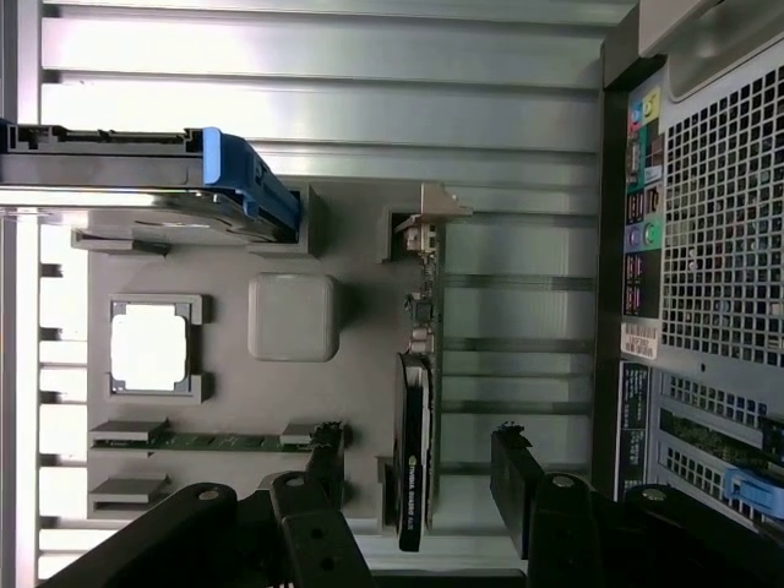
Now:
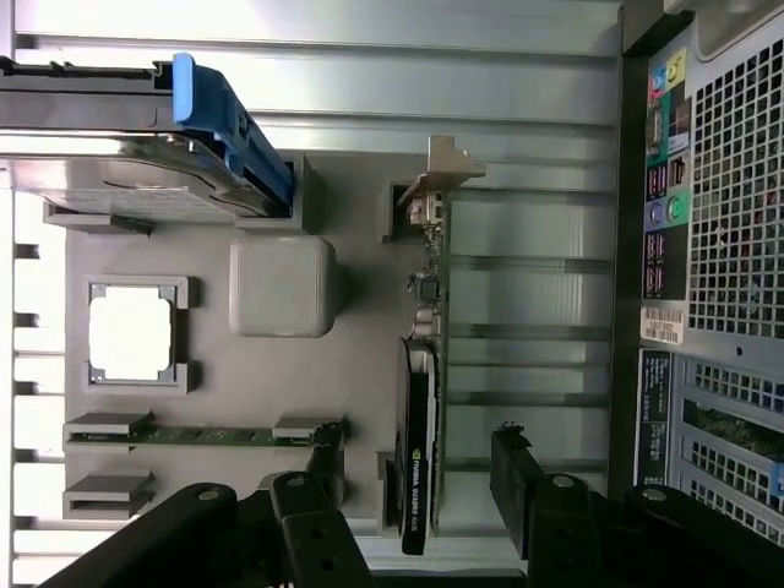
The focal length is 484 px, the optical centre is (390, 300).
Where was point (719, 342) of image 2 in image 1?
[686, 358]
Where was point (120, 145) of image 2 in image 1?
[154, 198]
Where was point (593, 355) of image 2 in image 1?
[577, 367]
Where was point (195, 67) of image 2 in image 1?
[222, 137]
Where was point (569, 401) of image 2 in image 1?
[555, 409]
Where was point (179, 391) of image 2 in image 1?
[193, 400]
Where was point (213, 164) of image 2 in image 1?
[233, 209]
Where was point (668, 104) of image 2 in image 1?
[644, 137]
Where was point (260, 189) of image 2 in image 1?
[271, 221]
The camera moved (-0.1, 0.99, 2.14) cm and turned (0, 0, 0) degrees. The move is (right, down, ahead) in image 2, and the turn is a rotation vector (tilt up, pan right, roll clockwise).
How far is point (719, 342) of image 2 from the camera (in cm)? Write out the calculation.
Match in image 1: (686, 358)
Lens distortion: small
Without the rotation = (686, 358) rotated by (0, 0, 0) degrees = (686, 358)
Shift in x = 686 - 719 = -33 px
Pixels from centre = 686 - 390 = 296 px
Depth = (focal length * move right - pixels from centre * move ahead) / shift = (484 * (-0.1) - 296 * 2.14) / (-33) = (-48.4 - 633.44) / (-33) = -681.84 / (-33) = 20.7 cm
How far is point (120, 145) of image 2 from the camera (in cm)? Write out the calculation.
Match in image 1: (154, 198)
Lens distortion: small
Without the rotation = (154, 198) rotated by (0, 0, 0) degrees = (154, 198)
Shift in y = 198 - 145 = 53 px
Pixels from centre = 198 - 300 = -102 px
Depth = (focal length * move down - pixels from centre * move ahead) / shift = (484 * 0.99 - (-102) * 2.14) / 53 = (479.16 - (-218.28)) / 53 = 697.44 / 53 = 13.2 cm
